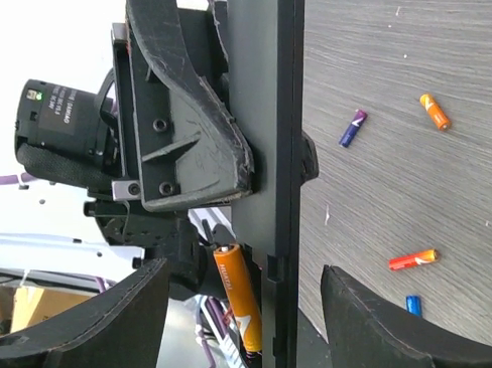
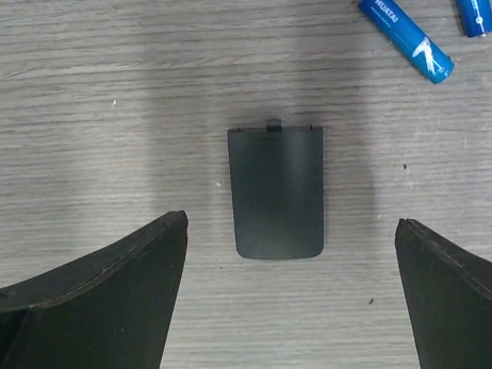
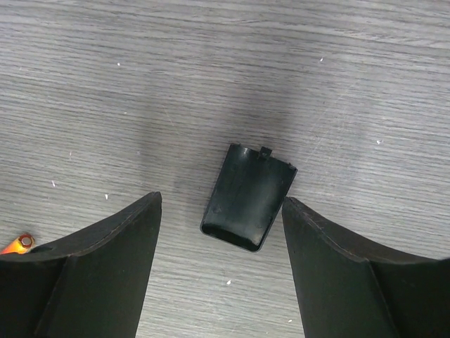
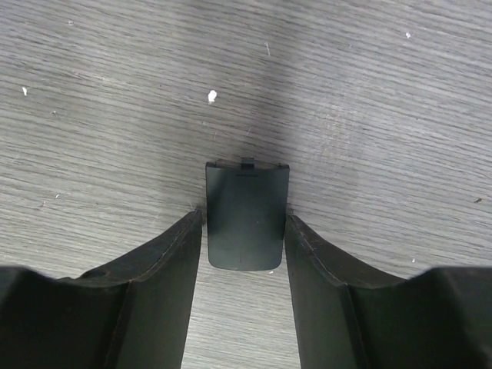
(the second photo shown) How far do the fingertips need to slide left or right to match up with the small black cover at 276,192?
0.6 cm to the left

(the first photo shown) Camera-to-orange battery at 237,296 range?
14.4 cm

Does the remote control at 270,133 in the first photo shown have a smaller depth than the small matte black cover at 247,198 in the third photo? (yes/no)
yes

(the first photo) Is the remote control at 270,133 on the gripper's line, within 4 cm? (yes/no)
no

